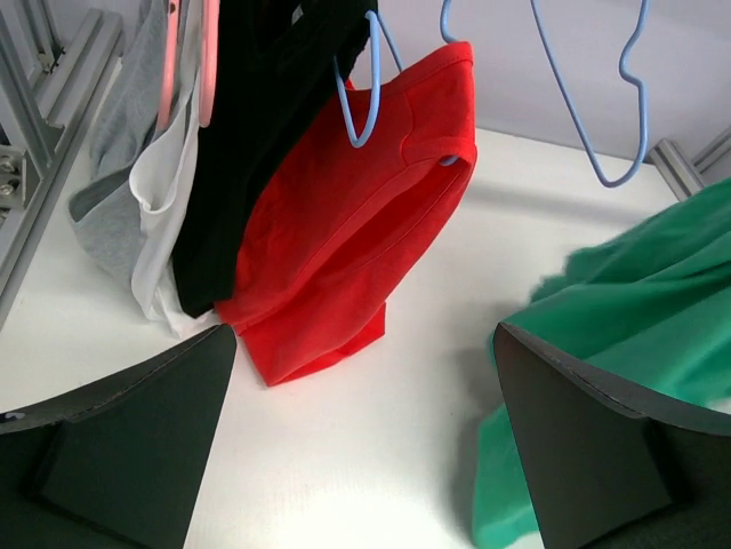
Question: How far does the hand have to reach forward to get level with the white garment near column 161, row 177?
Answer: About 15.9 cm.

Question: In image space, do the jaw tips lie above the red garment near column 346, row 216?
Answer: No.

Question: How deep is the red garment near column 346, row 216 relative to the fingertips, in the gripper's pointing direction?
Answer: About 13.3 cm.

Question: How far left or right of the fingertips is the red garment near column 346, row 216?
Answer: 1.2 cm left.

